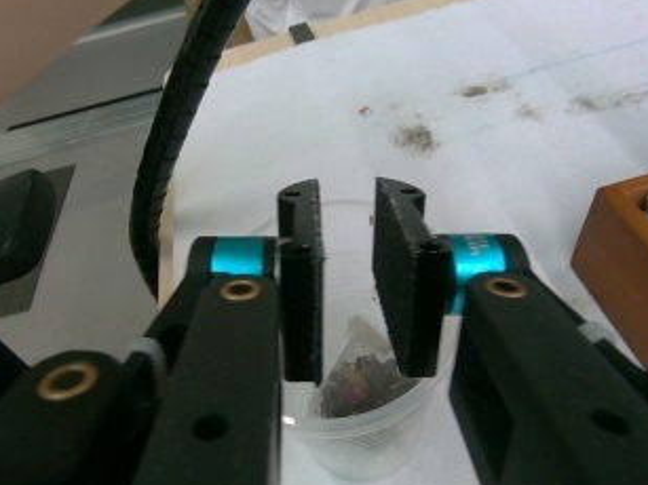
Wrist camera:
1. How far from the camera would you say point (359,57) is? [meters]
Approx. 0.391 m.
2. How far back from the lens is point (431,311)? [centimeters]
Approx. 8.9 cm.
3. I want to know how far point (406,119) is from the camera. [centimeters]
Approx. 32.2 cm.
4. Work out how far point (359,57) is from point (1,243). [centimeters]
Approx. 30.0 cm.
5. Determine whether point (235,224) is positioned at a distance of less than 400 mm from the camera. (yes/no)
Yes.
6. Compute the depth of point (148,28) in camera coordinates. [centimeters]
Approx. 254.4 cm.
